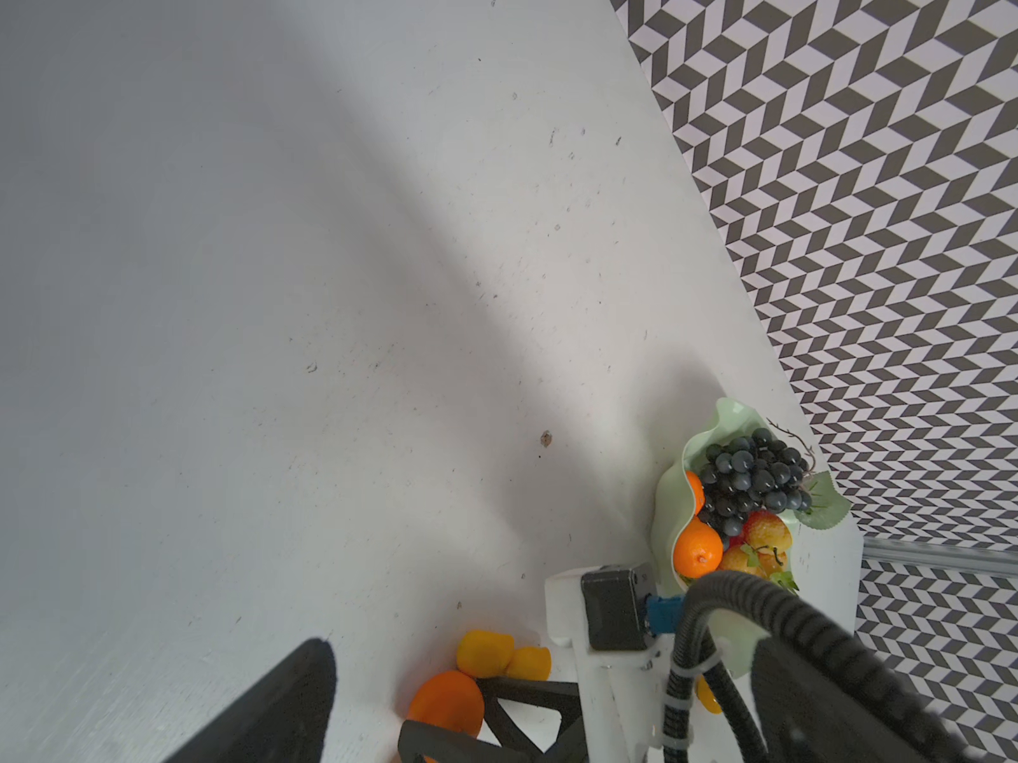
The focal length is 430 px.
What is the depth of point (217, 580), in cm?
19.3
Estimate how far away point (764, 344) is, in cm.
60.2
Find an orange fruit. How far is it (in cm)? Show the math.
Position in the image: (697, 547)
Endpoints: (685, 576), (709, 527)
Size in pixels = sqrt((709 - 685)^2 + (576 - 527)^2) = 55 px
Real size: about 4.1 cm
Distance = focal length * real size / size in pixels = 430 * 4.1 / 55 = 32.1 cm
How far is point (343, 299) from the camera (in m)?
0.238
